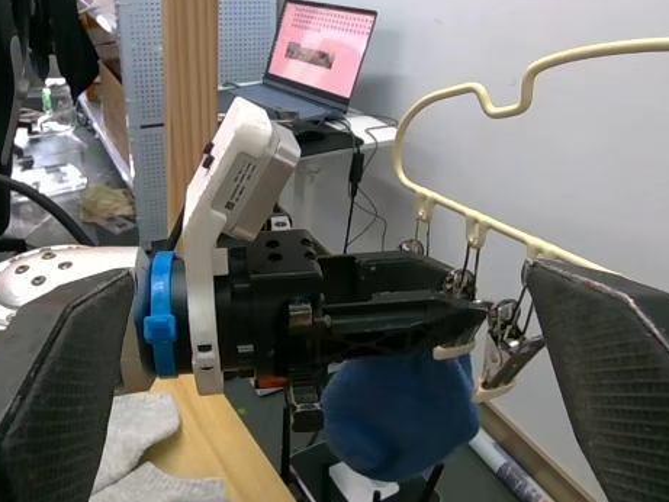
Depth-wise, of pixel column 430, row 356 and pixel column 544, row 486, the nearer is pixel column 430, row 356.
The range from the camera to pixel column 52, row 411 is seven centimetres.
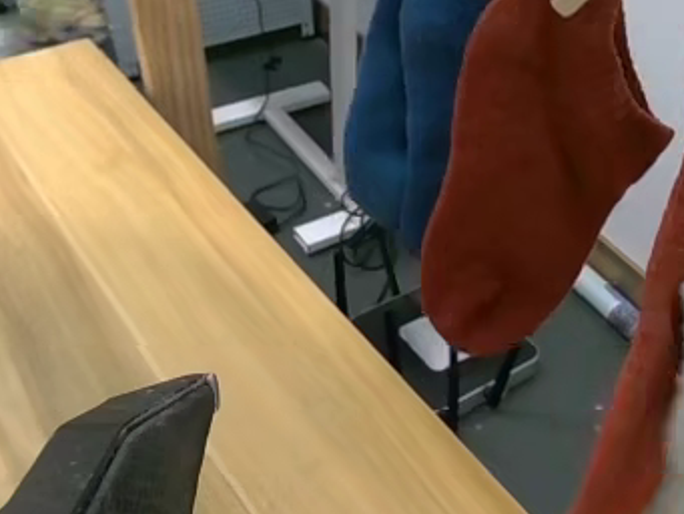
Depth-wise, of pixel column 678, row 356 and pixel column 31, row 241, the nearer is pixel column 678, row 356.
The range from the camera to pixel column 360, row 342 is forty-two centimetres.
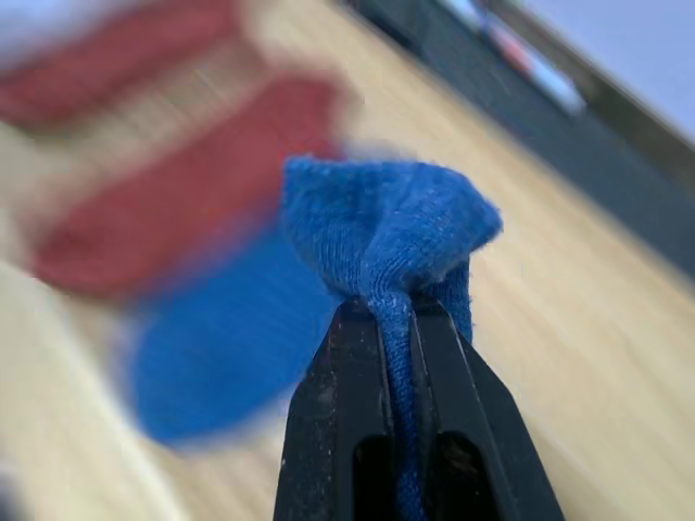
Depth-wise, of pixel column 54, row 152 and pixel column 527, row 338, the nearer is pixel column 527, row 338.
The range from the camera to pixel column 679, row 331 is twenty-two centimetres.
